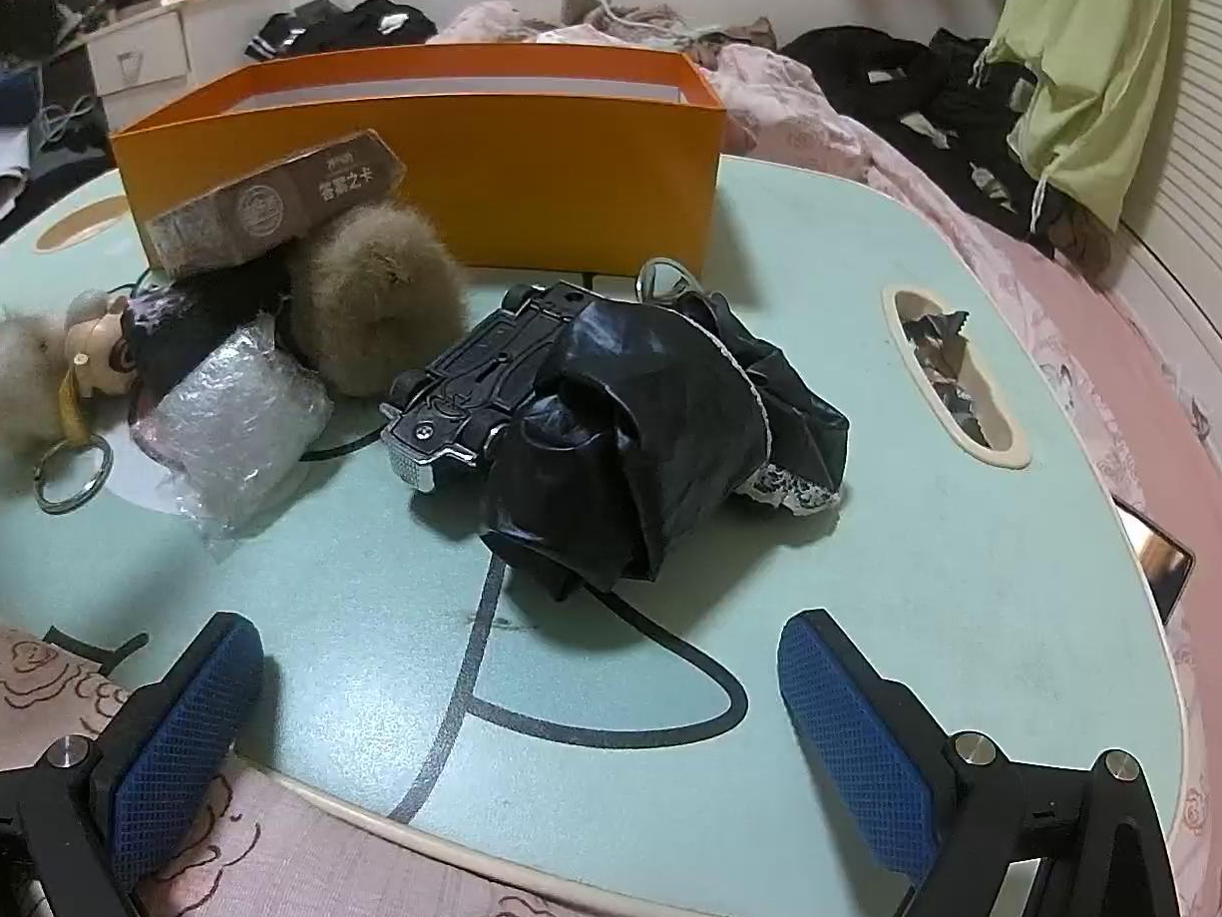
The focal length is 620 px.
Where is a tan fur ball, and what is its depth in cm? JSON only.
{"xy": [379, 296], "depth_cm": 15.3}
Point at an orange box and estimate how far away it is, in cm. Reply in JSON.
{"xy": [562, 157], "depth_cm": 18.7}
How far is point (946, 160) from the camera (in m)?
0.813
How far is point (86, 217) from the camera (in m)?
0.322
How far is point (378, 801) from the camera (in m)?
0.098
